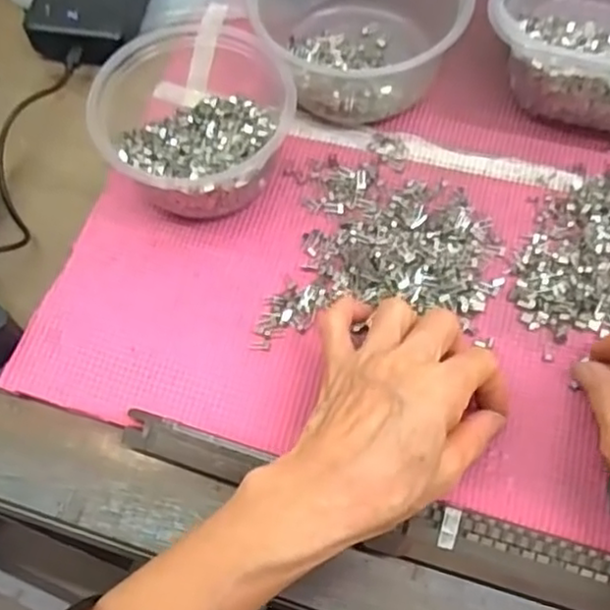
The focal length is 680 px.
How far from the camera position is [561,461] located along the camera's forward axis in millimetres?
355

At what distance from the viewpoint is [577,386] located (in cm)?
37.2

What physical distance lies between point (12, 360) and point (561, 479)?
31.2 centimetres

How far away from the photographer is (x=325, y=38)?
1.630 ft

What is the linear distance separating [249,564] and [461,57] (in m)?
0.361

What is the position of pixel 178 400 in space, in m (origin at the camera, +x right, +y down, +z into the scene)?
(-0.071, 0.054, 0.382)

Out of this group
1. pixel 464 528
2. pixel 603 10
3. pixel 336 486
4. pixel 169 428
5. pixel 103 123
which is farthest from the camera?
pixel 603 10

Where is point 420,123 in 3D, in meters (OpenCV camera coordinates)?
(0.077, -0.117, 0.467)

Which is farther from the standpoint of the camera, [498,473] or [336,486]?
[498,473]

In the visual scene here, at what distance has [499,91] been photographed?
18.51 inches

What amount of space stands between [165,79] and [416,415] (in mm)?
313

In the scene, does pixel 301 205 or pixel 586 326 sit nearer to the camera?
pixel 586 326

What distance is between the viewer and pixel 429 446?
0.297 meters

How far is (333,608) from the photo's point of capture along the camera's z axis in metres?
0.328

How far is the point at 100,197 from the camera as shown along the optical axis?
17.85 inches

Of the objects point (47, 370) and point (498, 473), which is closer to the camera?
point (498, 473)

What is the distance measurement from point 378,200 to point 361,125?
0.062 metres

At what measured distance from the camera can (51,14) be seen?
502mm

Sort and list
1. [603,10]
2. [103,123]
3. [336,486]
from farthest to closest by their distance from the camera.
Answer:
[603,10] > [103,123] > [336,486]

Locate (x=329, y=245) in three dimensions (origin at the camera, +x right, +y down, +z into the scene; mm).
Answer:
(15, -35, 423)

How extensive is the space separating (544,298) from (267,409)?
17.3cm

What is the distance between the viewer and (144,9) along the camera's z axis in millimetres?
532

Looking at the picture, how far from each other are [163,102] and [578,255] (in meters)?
0.290
